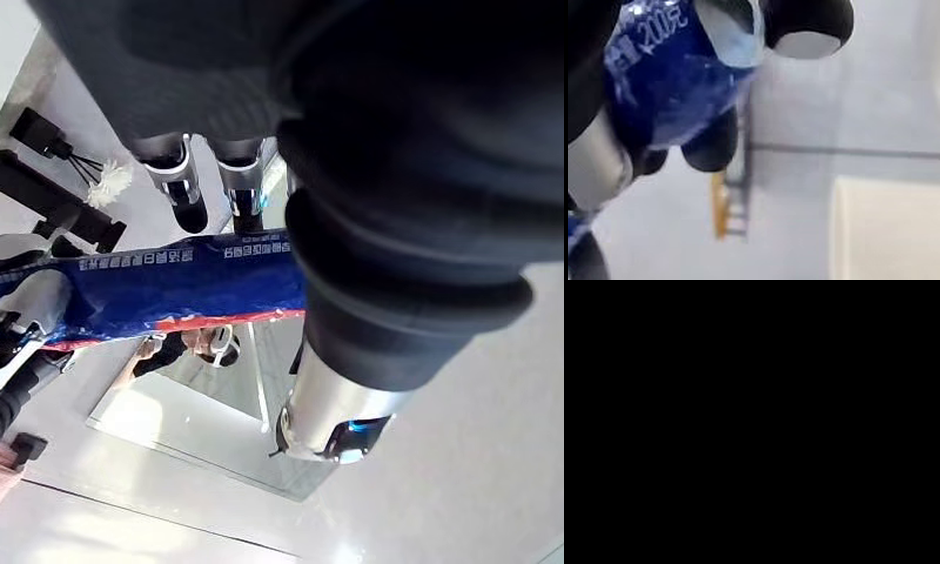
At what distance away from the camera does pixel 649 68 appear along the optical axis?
0.103 metres

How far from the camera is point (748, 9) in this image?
0.350ft

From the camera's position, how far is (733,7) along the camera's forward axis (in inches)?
4.13

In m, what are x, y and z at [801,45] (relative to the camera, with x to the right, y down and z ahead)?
(0.013, -0.027, 0.128)

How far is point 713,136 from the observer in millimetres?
139

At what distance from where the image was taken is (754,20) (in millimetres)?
109

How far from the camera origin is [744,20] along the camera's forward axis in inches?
4.20

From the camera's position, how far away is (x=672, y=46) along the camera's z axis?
0.334ft

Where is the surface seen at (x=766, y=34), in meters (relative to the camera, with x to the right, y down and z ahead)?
(0.003, -0.029, 0.120)

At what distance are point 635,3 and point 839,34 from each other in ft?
0.194

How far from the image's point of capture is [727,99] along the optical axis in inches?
4.51

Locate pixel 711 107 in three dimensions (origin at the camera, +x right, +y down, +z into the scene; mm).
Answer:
(-11, -8, 113)

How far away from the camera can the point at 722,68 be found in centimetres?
10.7
